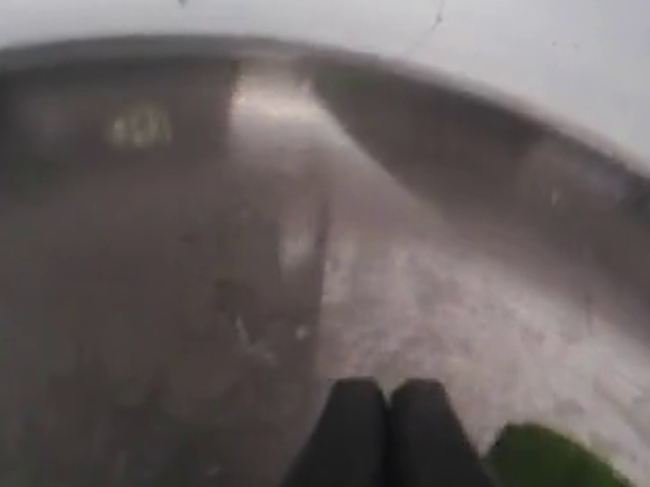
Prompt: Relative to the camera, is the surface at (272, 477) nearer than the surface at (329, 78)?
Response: yes

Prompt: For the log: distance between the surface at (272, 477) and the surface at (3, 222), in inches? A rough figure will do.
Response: 2 inches

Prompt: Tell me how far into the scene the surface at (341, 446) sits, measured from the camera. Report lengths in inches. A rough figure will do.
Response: 4 inches

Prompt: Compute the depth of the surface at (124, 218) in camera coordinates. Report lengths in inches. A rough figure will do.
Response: 6 inches

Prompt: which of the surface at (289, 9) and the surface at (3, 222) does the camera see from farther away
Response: the surface at (289, 9)

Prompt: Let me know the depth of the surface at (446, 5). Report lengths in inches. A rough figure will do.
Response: 8 inches

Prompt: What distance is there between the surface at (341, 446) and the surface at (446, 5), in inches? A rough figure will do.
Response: 5 inches

